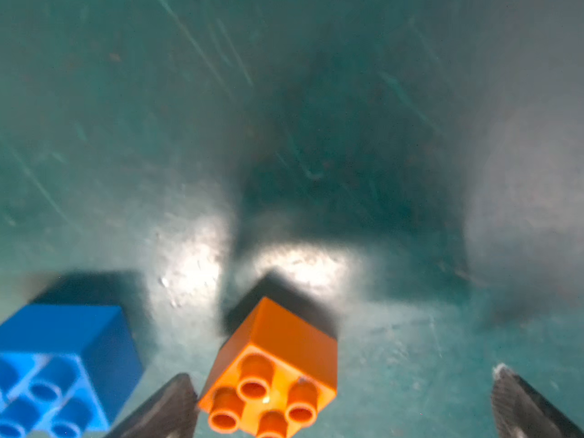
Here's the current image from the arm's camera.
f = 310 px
Query: need the TCP aimed at the orange brick at pixel [272, 381], camera frame up or down?
Options: up | down
Result: up
Query: My fingers vs the orange brick at pixel [272, 381]: how far apart, left to right? Roughly is fine.
Result: Left by 0.02 m.
